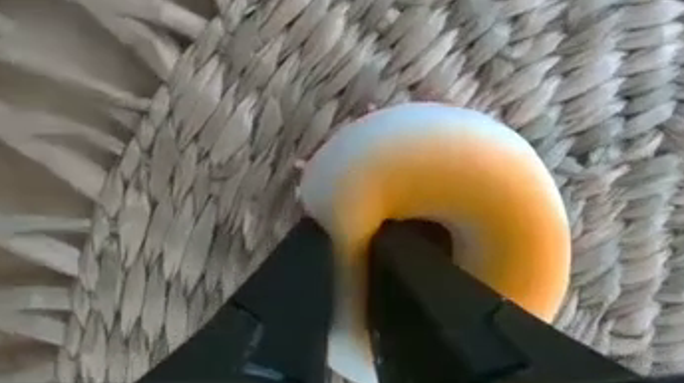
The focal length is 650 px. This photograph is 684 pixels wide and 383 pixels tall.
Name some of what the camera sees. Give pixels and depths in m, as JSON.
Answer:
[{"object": "small donut", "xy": [462, 211], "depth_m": 0.105}]

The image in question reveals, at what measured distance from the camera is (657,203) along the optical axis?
13.1 centimetres

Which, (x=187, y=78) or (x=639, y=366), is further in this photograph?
(x=639, y=366)

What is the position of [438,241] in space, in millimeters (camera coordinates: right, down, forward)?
(15, 8, 107)

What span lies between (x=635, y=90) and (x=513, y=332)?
0.244ft

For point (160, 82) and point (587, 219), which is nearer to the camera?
point (160, 82)

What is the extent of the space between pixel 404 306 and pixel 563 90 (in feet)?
0.196

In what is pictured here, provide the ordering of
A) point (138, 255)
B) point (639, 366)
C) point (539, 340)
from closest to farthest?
point (539, 340)
point (138, 255)
point (639, 366)

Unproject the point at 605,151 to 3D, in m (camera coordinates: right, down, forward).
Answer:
(0.050, -0.008, 0.126)

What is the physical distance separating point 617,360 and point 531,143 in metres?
0.049

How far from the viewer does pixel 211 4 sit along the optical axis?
0.106m

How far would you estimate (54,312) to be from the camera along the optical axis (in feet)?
0.369

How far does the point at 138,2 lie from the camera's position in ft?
0.338

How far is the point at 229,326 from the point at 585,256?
0.086 metres

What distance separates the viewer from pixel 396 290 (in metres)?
0.087

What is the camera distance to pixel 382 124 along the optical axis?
0.342ft

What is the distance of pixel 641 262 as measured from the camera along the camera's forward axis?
0.133 meters

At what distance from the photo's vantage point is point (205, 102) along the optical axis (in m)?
0.109
